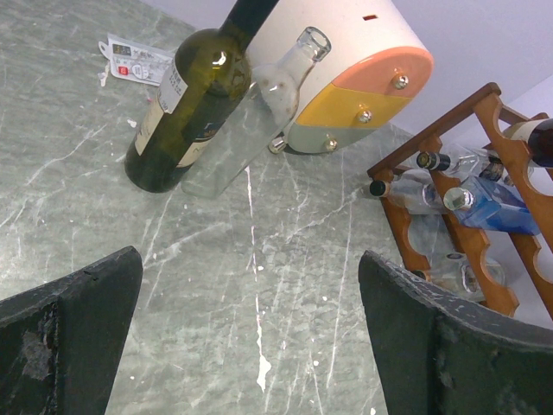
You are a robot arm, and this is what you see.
Q: Guess how far pixel (309, 295) is from the lens.
A. 302 mm
B. 533 mm
A: B. 533 mm
Q: Guess how far pixel (365, 271) is from the lens.
A. 140 mm
B. 296 mm
A: A. 140 mm
Q: Guess how far pixel (39, 165) is from the lens.
A. 397 mm
B. 278 mm
A: A. 397 mm
Q: Guess how far pixel (156, 314) is from the lens.
A. 1876 mm
B. 397 mm
C. 4079 mm
D. 863 mm
A: B. 397 mm
Q: Guess how far pixel (323, 322) is from the lens.
A. 523 mm
B. 1521 mm
C. 892 mm
A: A. 523 mm
Q: Guess how far pixel (279, 111) is from the lens.
A. 380 mm
B. 270 mm
C. 192 mm
D. 535 mm
A: A. 380 mm
